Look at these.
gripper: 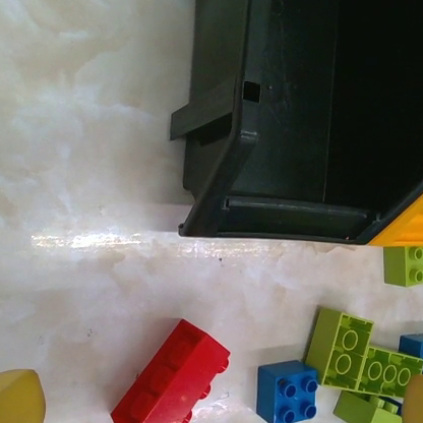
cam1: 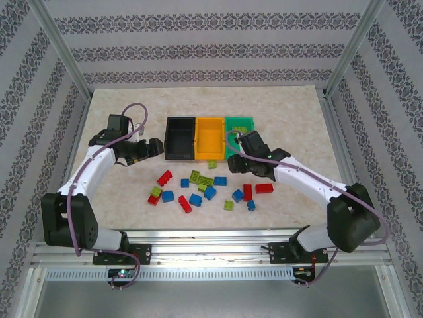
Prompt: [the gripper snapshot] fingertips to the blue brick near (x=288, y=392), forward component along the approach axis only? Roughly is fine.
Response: about 109mm

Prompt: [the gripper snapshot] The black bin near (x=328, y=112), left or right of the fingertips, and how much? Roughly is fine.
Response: right 68mm

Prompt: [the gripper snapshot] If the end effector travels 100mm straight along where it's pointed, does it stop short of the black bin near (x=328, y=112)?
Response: yes

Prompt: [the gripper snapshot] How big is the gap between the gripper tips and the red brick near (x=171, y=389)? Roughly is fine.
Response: about 110mm

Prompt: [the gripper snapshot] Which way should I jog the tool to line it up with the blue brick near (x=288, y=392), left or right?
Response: right

